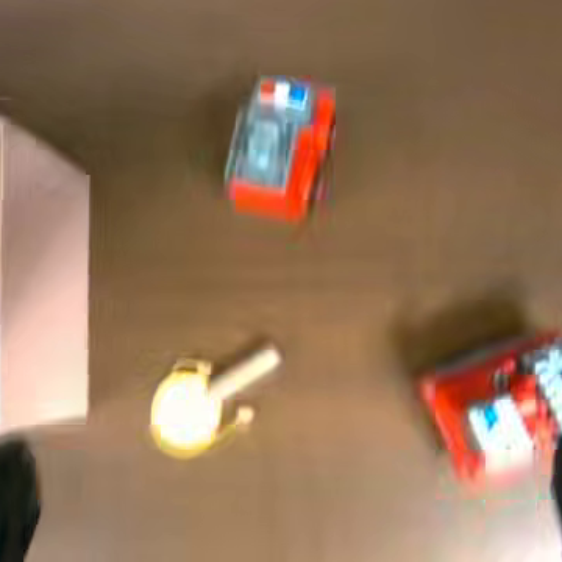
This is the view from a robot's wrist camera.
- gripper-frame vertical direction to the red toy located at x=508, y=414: down
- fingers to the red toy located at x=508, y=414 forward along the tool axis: 14.7cm
